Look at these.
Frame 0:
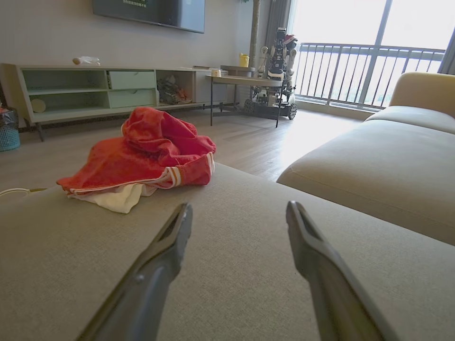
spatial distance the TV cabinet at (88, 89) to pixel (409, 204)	212 centimetres
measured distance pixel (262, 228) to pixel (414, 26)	361 centimetres
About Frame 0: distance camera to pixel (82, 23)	188 centimetres
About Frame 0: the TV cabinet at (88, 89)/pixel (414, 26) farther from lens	pixel (414, 26)
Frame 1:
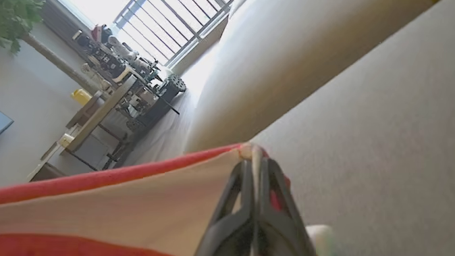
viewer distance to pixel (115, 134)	306 centimetres
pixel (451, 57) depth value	25 centimetres
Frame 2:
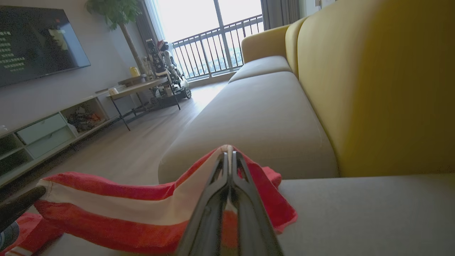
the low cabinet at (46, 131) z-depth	165 centimetres
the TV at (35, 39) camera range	180 centimetres
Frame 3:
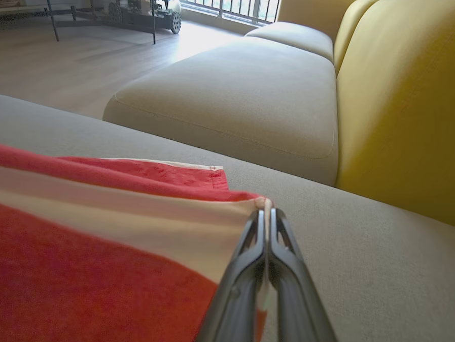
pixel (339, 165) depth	53 centimetres
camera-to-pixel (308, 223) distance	29 centimetres
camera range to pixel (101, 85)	146 centimetres
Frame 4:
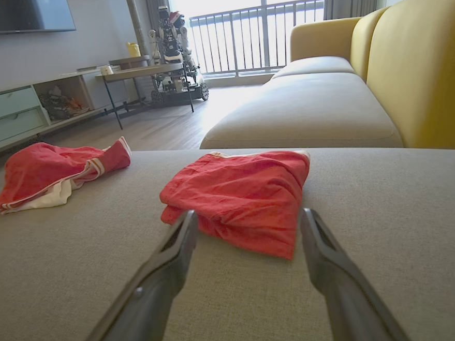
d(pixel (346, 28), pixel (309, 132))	206 centimetres
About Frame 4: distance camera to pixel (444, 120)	50 centimetres
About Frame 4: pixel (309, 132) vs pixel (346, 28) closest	pixel (309, 132)
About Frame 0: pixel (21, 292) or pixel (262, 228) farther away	pixel (262, 228)
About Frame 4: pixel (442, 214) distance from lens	25 centimetres
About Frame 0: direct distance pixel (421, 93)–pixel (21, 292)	274 centimetres
